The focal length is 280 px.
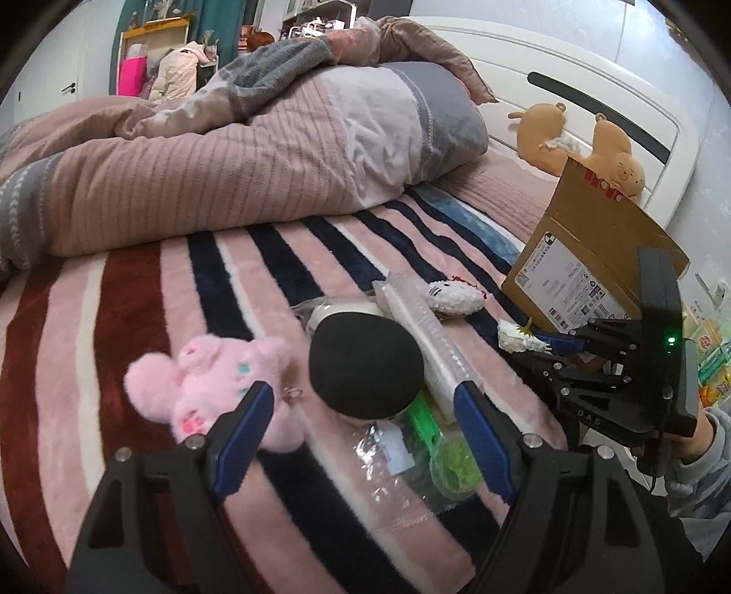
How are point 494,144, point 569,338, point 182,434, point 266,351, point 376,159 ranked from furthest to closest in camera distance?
point 494,144 > point 376,159 > point 569,338 > point 266,351 > point 182,434

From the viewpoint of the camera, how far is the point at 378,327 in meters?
0.166

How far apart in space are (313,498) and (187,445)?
0.302ft

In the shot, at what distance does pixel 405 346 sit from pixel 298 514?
0.117 m

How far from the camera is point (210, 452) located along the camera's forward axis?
0.222 feet

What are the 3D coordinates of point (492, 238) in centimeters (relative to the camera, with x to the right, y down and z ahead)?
(20.2, -11.2, 40.0)

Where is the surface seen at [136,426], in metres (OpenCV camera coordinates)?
(-0.148, 0.076, 0.124)

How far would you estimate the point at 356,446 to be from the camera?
157 millimetres

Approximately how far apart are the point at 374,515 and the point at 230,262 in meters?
0.244

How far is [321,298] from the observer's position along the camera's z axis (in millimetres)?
238

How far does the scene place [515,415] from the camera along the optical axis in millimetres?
193

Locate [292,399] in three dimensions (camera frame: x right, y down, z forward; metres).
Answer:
(-0.047, 0.058, 0.171)

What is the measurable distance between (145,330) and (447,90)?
1.975 feet

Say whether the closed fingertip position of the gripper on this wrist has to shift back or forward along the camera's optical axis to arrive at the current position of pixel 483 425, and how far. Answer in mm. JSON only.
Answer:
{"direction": "back", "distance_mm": 45}

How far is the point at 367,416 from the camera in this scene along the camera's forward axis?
0.139 metres

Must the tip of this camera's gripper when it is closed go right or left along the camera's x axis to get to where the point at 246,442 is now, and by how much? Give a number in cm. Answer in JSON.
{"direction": "left", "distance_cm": 4.1}

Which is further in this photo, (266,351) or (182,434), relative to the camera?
(266,351)

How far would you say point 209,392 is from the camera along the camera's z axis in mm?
126

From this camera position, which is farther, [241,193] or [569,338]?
[241,193]

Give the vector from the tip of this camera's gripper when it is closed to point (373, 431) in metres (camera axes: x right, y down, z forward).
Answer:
(0.006, 0.039, 0.028)

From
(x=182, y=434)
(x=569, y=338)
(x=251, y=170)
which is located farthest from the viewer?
(x=251, y=170)

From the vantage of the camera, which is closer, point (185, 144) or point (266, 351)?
point (266, 351)

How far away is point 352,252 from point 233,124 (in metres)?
0.253

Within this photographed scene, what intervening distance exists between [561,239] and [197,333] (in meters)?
0.335

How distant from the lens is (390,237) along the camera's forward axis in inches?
13.07

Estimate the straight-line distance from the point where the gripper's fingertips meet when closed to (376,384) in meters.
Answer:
0.016

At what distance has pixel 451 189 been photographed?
0.490 metres
